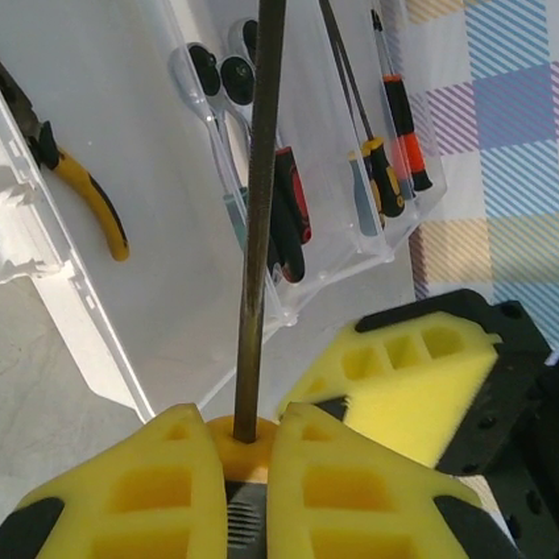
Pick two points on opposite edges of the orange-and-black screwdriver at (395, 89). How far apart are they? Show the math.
Real span ≈ 14.5 cm
Edge pixels: (373, 9), (423, 190)
Apparent span = √((423 − 373)² + (190 − 9)²) = 188 px
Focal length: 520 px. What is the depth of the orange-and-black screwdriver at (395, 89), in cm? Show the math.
Depth = focal length × real span / apparent span = 520 × 14.5 / 188 = 40.1 cm
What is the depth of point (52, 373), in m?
0.31
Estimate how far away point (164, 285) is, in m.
0.37
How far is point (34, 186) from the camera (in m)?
0.23
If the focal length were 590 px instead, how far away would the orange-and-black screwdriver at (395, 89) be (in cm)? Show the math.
Depth = focal length × real span / apparent span = 590 × 14.5 / 188 = 45.5 cm
